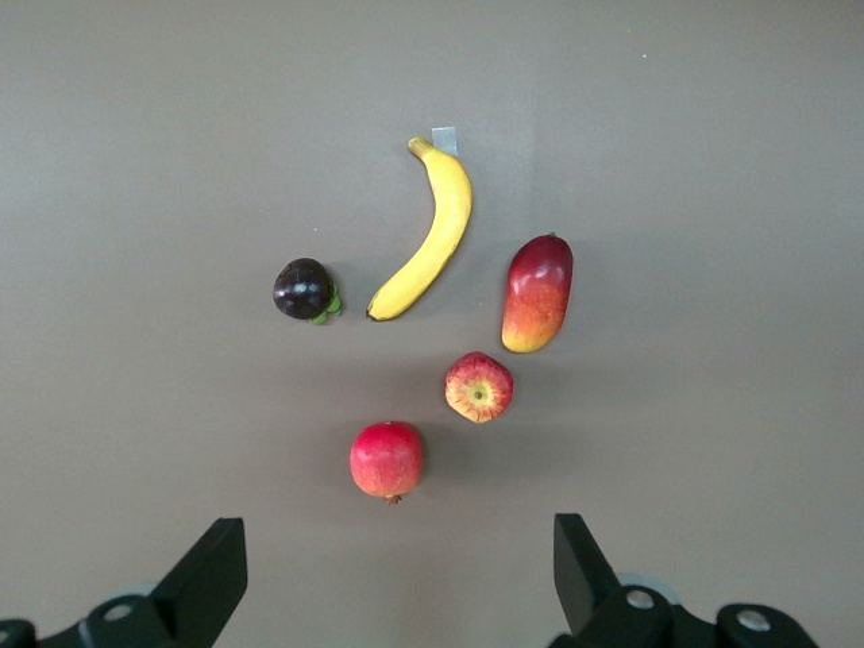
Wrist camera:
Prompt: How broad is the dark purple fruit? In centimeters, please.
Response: 6.1 centimeters

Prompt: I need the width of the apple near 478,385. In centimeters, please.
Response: 6.9 centimeters

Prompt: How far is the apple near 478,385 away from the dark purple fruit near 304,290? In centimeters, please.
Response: 19.6 centimeters

